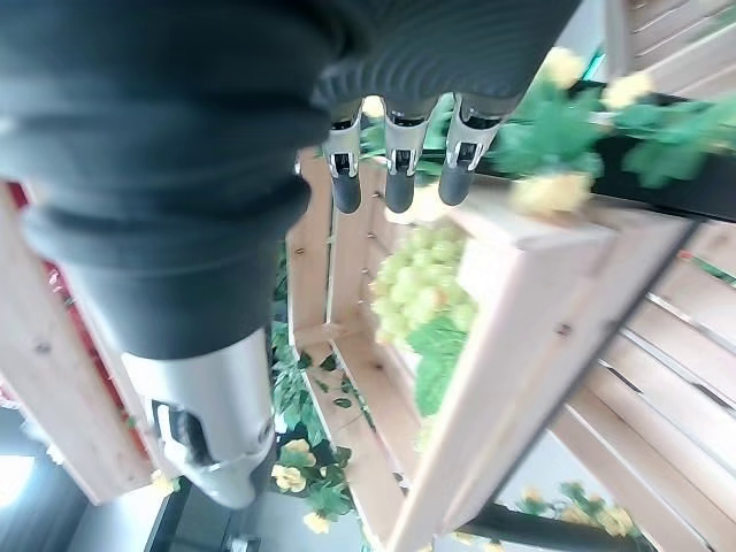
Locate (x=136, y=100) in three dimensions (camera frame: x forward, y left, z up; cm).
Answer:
(4.1, 2.4, 2.2)

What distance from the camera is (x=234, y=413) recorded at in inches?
3.06

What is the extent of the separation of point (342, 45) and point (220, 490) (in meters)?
0.10

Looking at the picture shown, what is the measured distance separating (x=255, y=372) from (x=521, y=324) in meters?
0.11

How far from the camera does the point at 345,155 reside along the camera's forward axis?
0.15 metres

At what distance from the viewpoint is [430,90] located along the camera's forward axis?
7.3 centimetres

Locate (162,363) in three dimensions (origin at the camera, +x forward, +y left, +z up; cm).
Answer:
(6.8, 3.5, -1.3)

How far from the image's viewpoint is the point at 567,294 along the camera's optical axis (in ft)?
0.46

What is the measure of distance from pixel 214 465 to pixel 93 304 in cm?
4.4

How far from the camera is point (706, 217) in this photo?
145mm

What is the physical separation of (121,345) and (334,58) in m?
0.06

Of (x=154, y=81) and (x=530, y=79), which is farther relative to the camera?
(x=530, y=79)

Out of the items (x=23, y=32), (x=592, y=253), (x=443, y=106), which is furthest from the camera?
(x=443, y=106)

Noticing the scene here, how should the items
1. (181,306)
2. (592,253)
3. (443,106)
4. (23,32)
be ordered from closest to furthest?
1. (23,32)
2. (181,306)
3. (592,253)
4. (443,106)

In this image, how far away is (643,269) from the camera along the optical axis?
0.15m

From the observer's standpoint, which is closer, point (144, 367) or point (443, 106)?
point (144, 367)

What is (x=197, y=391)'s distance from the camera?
0.07 meters

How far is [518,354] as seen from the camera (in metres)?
0.16

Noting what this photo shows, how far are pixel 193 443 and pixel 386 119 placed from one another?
12.0 centimetres

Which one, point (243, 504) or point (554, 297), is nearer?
point (243, 504)

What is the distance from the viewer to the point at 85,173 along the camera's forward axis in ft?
0.15

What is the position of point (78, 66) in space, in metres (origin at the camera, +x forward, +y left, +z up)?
(0.038, 0.029, 0.024)
